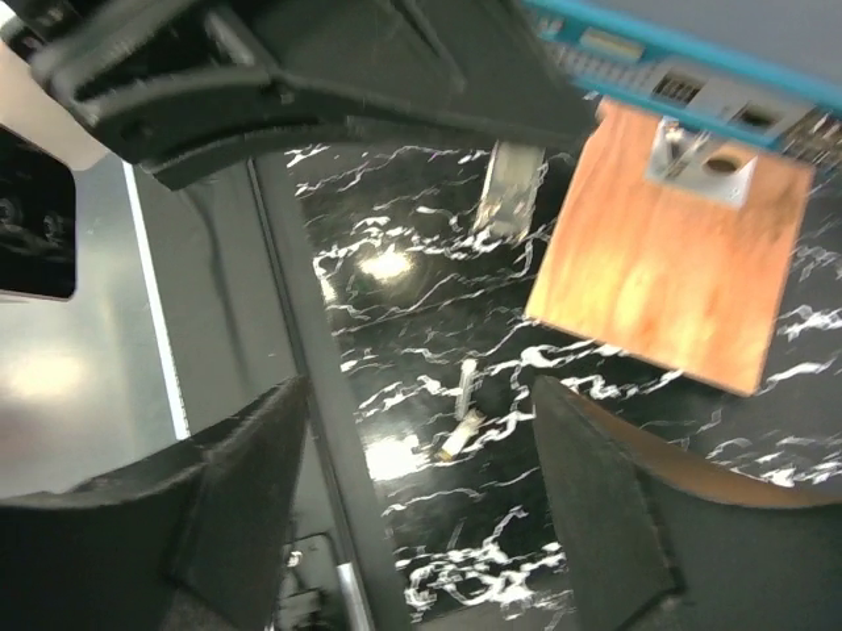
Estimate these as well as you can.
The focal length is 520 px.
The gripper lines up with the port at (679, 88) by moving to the right.
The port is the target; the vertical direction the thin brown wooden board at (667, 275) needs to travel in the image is up.
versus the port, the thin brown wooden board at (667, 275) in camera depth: farther
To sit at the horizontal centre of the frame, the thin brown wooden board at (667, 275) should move left.
